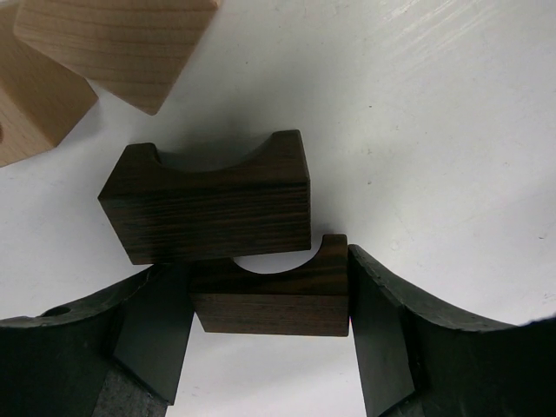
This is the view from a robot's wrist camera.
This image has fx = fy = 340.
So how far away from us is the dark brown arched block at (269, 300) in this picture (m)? Roughly 0.121 metres.
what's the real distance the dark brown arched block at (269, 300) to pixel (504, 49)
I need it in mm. Around 110 millimetres.
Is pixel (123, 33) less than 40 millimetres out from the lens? no
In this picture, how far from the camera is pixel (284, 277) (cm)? About 12.4 centimetres.
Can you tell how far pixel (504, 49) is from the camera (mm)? Depth: 102 millimetres.
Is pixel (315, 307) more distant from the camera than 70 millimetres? yes
